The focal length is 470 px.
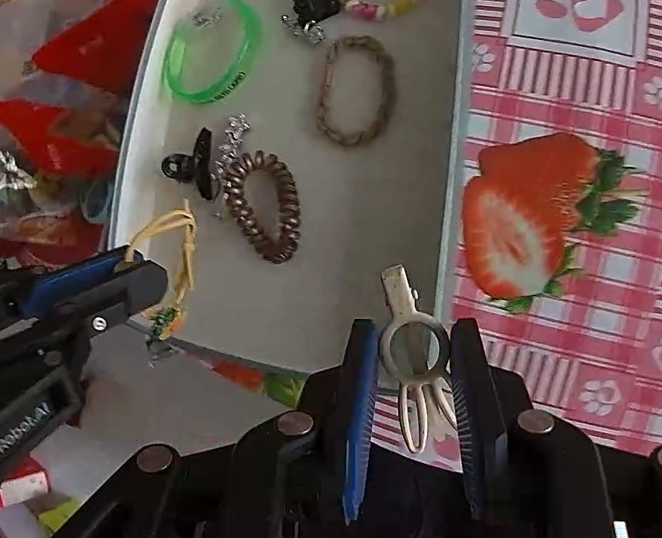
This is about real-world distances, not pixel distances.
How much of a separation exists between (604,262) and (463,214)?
7.2 centimetres

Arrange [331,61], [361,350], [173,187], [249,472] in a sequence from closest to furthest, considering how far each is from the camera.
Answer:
1. [249,472]
2. [361,350]
3. [331,61]
4. [173,187]

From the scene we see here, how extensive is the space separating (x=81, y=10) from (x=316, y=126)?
0.50 meters

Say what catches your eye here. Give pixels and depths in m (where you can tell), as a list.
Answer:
- cream hair clip (412, 345): 0.131 m
- cord (173, 235)

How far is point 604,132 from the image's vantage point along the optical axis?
184 mm

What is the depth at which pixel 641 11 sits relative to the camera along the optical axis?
170 millimetres

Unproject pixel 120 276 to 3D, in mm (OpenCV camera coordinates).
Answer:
(-85, 5, 173)

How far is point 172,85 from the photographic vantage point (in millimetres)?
282

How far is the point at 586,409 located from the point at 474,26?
0.20m

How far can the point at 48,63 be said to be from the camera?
429 mm

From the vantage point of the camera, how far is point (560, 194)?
0.20 metres

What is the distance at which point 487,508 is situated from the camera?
0.235 feet

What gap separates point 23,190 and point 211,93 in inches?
18.06

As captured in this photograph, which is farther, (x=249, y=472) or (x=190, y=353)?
(x=190, y=353)

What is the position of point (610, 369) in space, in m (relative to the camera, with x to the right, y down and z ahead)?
(0.129, 0.051, 0.187)

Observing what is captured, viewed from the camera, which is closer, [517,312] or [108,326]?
[108,326]

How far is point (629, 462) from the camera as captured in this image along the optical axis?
0.227ft

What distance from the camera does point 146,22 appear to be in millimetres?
407
